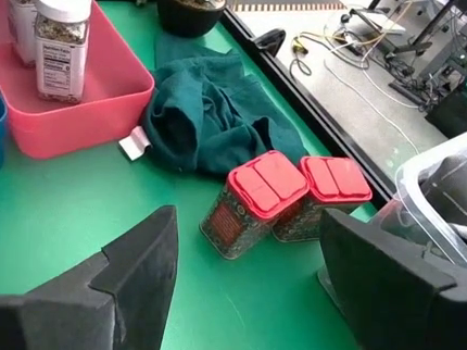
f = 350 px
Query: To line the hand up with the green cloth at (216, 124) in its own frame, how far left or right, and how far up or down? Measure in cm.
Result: left 1.4 cm and down 4.0 cm
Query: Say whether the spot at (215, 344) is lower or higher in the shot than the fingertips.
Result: lower
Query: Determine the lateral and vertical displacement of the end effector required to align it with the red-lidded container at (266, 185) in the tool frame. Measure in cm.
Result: right 2.6 cm and down 6.1 cm
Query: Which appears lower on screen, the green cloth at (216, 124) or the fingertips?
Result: the fingertips
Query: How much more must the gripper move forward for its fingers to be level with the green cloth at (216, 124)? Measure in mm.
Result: 266 mm
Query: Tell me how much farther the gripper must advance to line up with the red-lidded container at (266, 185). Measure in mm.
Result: 160 mm
